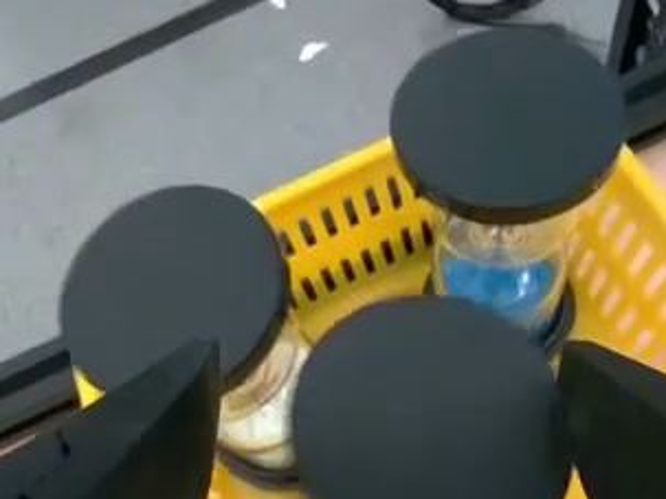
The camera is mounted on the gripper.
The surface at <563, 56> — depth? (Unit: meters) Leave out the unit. 0.143
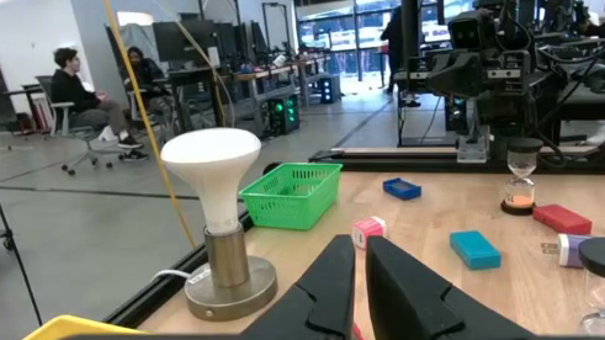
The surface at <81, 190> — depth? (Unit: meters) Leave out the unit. 3.753
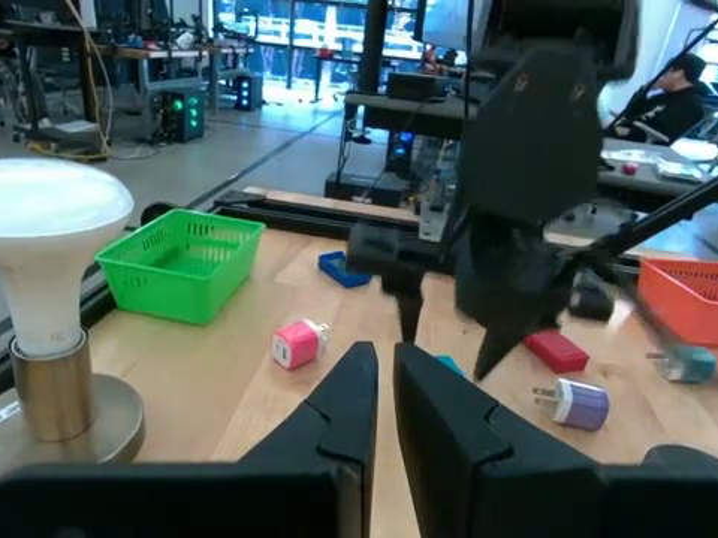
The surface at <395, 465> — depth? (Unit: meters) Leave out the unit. 0.321
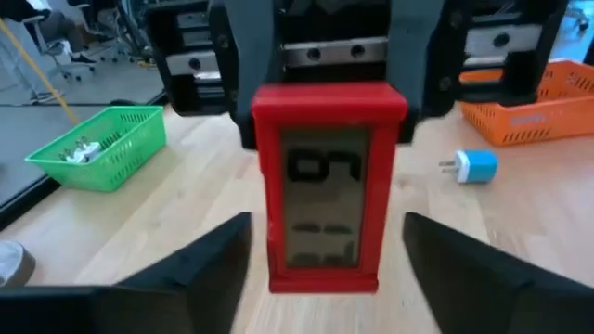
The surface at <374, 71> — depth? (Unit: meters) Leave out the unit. 0.144
